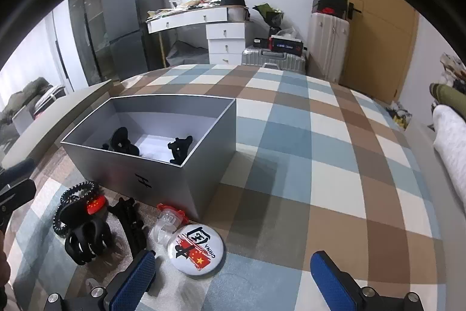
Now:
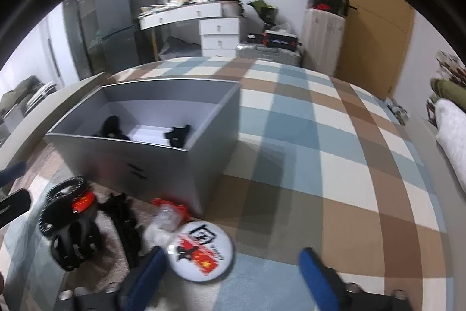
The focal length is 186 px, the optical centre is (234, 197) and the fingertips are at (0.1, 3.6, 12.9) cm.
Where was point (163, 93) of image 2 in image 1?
[166, 107]
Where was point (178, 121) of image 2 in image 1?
[181, 131]
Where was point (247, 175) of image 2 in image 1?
[241, 184]
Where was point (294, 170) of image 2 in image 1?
[285, 179]
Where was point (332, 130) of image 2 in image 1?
[327, 139]
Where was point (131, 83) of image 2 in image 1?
[138, 96]
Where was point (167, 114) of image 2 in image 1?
[171, 125]
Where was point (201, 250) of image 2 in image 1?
[197, 249]
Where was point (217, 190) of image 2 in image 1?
[214, 197]
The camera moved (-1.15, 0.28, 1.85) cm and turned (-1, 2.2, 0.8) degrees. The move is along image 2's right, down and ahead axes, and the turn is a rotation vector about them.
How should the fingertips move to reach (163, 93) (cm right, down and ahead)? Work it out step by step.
Match in image 1: (166, 107)
Lens distortion: too large to triangulate
Depth by eye ≈ 16.1 cm
Right of the camera ≈ -7.4 cm
Down from the camera ≈ -10.8 cm
From the fingertips = (right, down, depth) - fingertips = (-7.4, -10.8, 16.1) - (0.1, 3.6, 12.9) = (-7.5, -14.4, 3.2) cm
If I closed now, would that point be between the fingertips? no
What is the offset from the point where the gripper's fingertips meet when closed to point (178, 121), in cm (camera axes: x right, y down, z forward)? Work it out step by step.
Match in image 1: (181, 131)
Lens distortion: small
Without the rotation = (181, 131) rotated by (1, -2.2, -0.8) degrees = (172, 127)
Shift in x = 172 - 178 = -6 px, too small to triangulate
Depth by eye ≈ 18.7 cm
Right of the camera ≈ -6.2 cm
Down from the camera ≈ -8.5 cm
From the fingertips = (right, down, depth) - fingertips = (-6.2, -8.5, 18.7) - (0.1, 3.6, 12.9) = (-6.3, -12.1, 5.8) cm
If I closed now, would that point be between the fingertips? no
